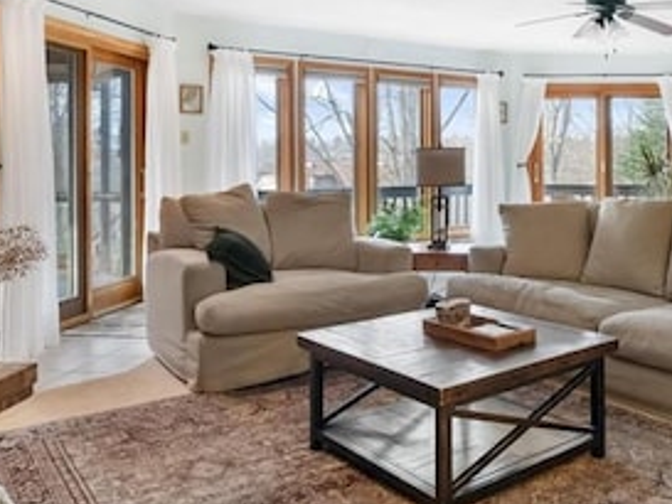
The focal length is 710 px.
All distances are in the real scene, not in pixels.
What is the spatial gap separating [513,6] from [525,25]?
64cm

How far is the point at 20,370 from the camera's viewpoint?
3691 millimetres

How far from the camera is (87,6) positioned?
4.85 meters

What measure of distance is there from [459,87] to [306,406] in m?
4.78

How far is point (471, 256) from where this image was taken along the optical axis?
4260mm

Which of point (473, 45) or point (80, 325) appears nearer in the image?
point (80, 325)

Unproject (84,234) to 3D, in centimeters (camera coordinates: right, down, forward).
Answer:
(-166, -15, 525)

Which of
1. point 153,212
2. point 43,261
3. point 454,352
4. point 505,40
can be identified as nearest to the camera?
point 454,352

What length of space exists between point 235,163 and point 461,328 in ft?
11.9

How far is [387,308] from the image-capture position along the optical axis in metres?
3.99

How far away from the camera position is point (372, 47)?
21.9 feet

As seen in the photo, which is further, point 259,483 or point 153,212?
point 153,212

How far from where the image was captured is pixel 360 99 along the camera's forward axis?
22.1 ft

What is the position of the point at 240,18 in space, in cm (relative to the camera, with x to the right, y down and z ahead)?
(-76, -194, 587)

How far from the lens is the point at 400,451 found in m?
2.71

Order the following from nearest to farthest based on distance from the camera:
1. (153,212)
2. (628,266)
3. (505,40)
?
(628,266) → (153,212) → (505,40)

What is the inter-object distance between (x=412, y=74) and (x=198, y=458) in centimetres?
495

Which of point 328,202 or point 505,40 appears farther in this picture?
point 505,40

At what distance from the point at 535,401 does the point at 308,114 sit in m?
4.09

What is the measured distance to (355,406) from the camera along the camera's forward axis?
3276mm

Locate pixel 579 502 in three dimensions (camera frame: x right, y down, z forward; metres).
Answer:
(0.79, 0.79, 2.28)

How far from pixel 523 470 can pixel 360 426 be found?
0.77 metres

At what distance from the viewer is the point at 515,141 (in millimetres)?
7444
